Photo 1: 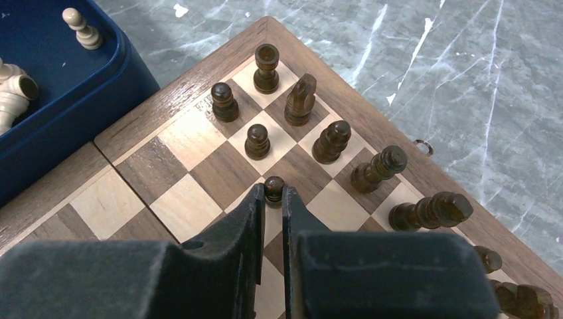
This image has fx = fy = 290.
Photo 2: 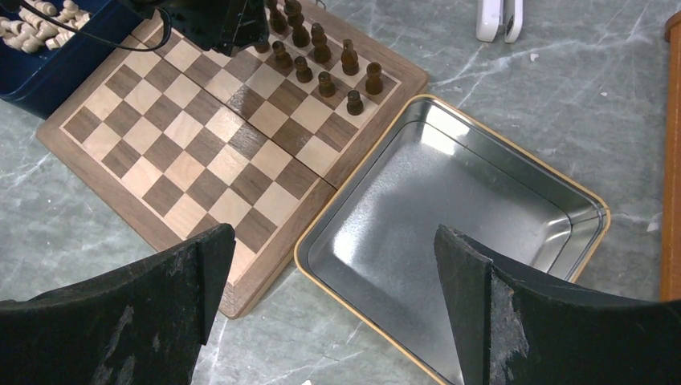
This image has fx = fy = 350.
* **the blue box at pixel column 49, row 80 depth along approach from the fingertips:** 21.8 cm.
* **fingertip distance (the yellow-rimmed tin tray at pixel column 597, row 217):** 23.6 cm.
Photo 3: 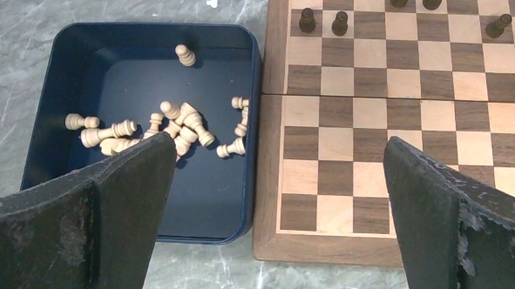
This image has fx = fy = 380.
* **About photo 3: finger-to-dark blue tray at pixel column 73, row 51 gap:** 29.9 cm.
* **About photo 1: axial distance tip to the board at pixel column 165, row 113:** 5.3 cm.
